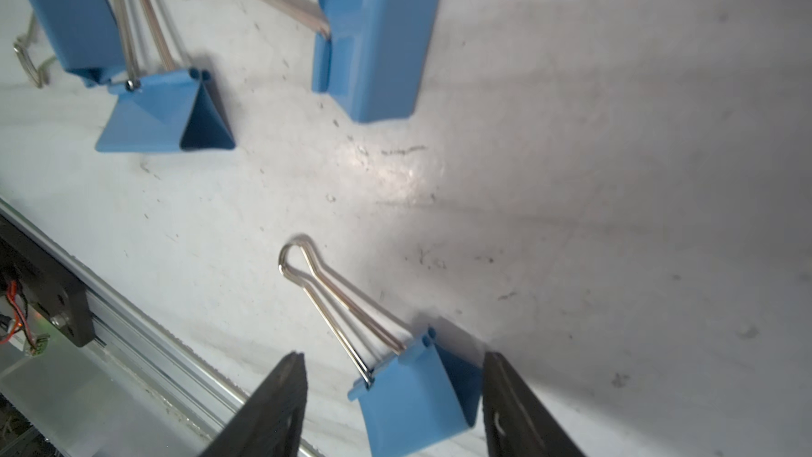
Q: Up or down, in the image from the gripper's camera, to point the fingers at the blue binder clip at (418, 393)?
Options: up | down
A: down
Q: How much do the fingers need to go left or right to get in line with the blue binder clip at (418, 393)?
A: right 0.007m
